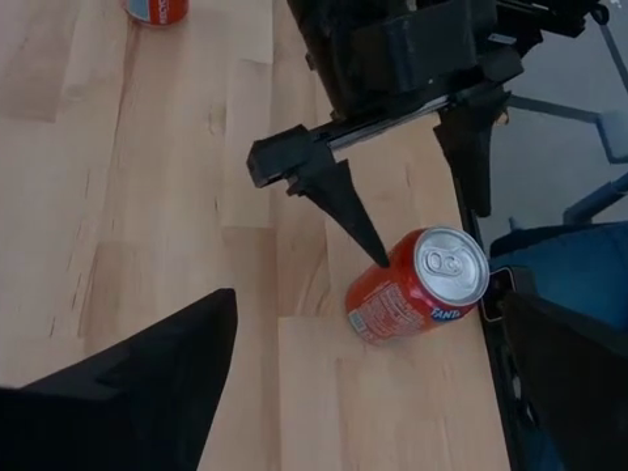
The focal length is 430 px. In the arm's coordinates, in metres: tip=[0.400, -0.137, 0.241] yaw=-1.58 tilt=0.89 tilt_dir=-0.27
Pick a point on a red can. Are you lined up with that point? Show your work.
Red can: pixel (410, 296)
Where the gripper would land if it went straight down: (255, 416)
Offset right in the image ≈ 0.076 m
Offset up in the image ≈ 0.062 m
Image right, in the arm's axes = (cos(yaw), sin(yaw)) = (cos(-1.58), sin(-1.58)) = (-0.009, -1.000)
Image up, in the arm's axes = (-sin(yaw), cos(yaw)) = (1.000, -0.009)
Move = offset right × image right + offset up × image up = 0.076 × (-0.009, -1.000) + 0.062 × (1.000, -0.009) = (0.061, -0.077) m
New position = tip + move = (0.400, -0.137) + (0.061, -0.077) = (0.461, -0.214) m
Length of the move = √(0.061² + (-0.077)²) = 0.098 m
Lined up (within 0.02 m)? 0.098 ≥ 0.02, so no
